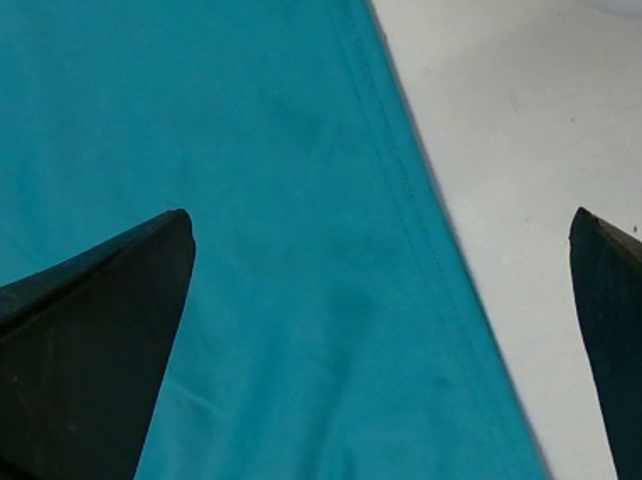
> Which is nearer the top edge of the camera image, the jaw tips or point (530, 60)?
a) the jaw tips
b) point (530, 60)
b
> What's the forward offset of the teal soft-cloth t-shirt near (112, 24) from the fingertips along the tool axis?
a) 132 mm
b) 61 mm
a
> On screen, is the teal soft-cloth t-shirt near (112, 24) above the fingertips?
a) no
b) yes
b
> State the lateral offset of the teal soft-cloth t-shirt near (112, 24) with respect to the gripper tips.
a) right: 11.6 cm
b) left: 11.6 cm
b
